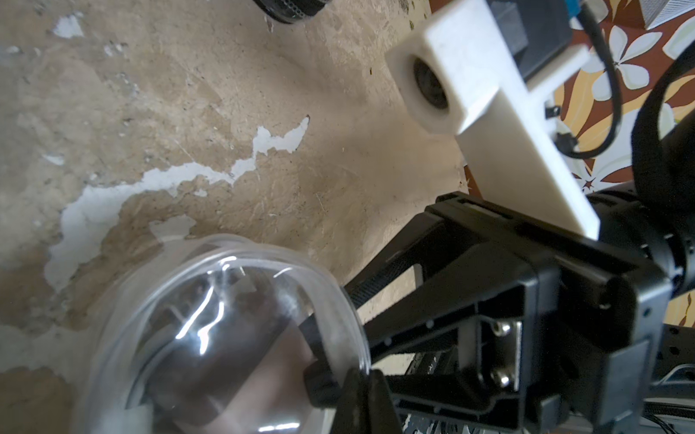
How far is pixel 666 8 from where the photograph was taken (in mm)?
357

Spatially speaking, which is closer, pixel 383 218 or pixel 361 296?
pixel 361 296

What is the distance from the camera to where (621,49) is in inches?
16.94

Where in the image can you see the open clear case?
(220,348)

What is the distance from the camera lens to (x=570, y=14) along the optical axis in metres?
0.089

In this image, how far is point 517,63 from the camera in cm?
7.9

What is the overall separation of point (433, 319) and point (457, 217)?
0.170 feet

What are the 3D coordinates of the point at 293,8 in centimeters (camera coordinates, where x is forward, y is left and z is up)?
(17.6, 3.1, 11.5)

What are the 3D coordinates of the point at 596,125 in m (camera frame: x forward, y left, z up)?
(0.462, -0.416, 0.142)

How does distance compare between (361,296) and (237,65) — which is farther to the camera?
(237,65)

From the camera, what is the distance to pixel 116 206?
4.01 inches

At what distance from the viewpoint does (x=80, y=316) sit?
90 millimetres

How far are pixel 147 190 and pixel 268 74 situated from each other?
92mm

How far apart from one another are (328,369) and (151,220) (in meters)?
0.081

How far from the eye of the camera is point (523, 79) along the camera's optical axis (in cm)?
8.2

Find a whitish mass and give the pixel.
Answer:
[130,419]

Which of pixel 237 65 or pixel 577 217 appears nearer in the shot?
pixel 577 217

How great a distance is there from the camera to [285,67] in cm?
18.1

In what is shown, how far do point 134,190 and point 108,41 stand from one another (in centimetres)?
5.0
